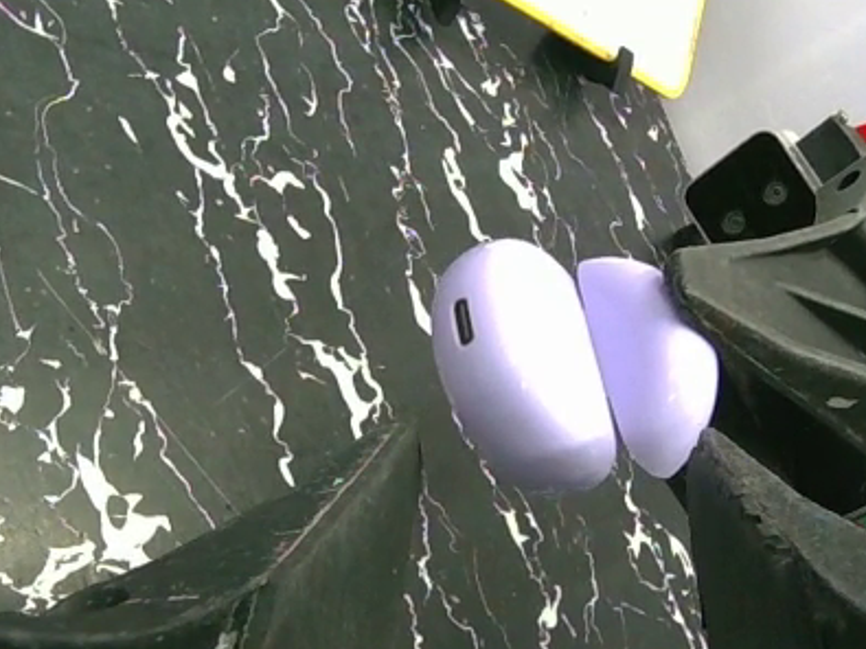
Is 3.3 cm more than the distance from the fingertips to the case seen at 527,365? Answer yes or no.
yes
